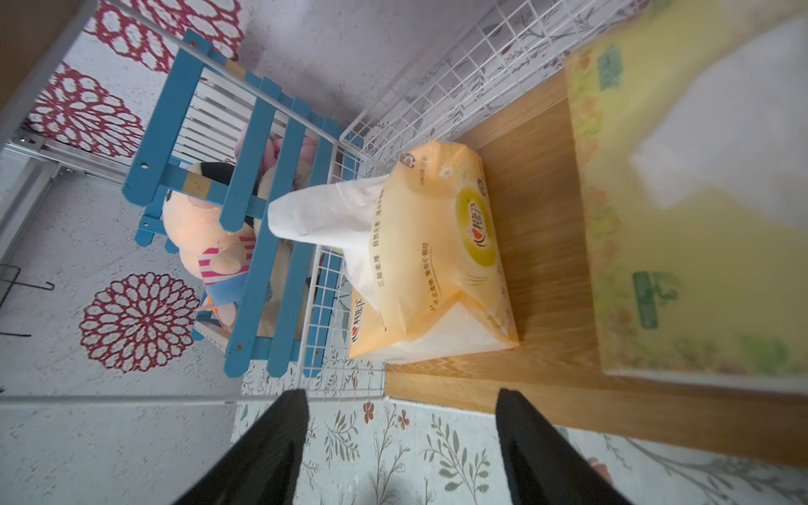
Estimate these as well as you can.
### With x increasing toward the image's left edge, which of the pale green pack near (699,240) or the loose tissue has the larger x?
the loose tissue

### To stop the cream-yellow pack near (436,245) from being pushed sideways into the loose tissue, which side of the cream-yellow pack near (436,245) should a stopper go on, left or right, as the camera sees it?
left

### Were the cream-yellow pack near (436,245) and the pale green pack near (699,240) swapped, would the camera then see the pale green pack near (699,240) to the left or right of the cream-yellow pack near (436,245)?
left

